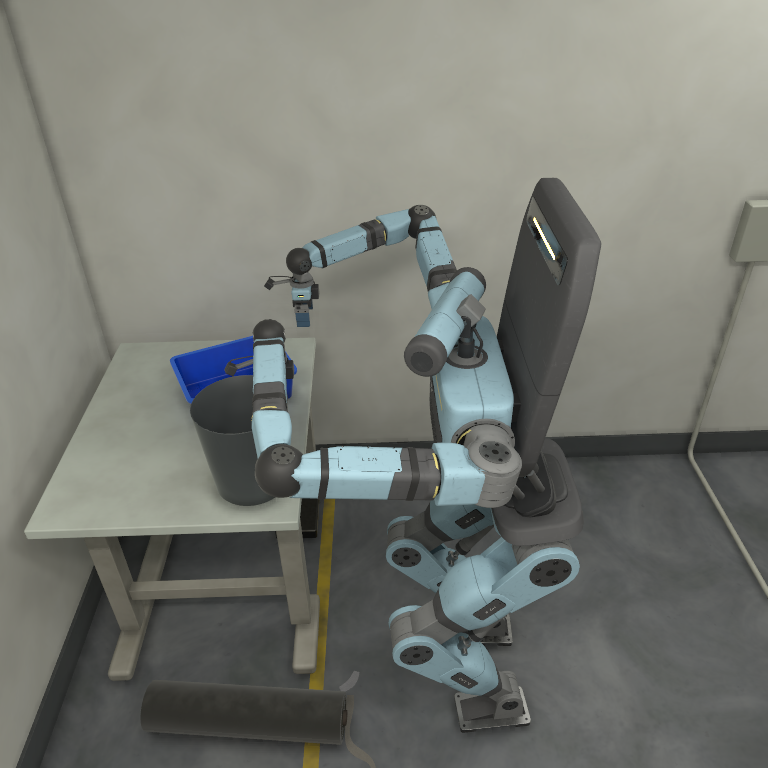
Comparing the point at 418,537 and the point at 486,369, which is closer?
the point at 486,369

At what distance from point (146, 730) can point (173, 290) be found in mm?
1518

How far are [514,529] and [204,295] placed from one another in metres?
1.55

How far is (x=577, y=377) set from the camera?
9.638ft

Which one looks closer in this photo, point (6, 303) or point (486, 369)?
point (486, 369)

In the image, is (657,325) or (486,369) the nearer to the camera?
(486,369)

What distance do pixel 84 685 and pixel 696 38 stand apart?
2901 millimetres

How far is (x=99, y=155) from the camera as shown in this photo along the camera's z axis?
2.33 meters

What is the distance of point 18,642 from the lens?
6.668 feet

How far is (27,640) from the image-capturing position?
6.839 feet

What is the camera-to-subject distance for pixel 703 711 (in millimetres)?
2218

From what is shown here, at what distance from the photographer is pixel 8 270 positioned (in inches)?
80.35

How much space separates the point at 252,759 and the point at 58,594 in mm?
835

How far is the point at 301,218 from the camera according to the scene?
248.0 cm

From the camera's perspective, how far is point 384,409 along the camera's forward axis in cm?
300.9

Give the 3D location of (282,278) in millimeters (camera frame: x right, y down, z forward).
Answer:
(-386, -401, 2619)

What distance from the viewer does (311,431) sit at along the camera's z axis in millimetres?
2726

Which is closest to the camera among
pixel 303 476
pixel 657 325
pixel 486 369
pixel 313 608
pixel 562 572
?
pixel 303 476

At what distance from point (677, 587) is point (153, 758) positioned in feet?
6.30

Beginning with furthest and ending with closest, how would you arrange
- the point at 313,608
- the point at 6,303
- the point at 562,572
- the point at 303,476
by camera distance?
1. the point at 313,608
2. the point at 6,303
3. the point at 562,572
4. the point at 303,476

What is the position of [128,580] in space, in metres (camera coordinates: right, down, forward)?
(-0.864, 0.665, 2.333)

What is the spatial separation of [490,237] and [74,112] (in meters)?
1.47

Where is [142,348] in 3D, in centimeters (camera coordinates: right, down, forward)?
(-91.6, -13.5, 261.4)
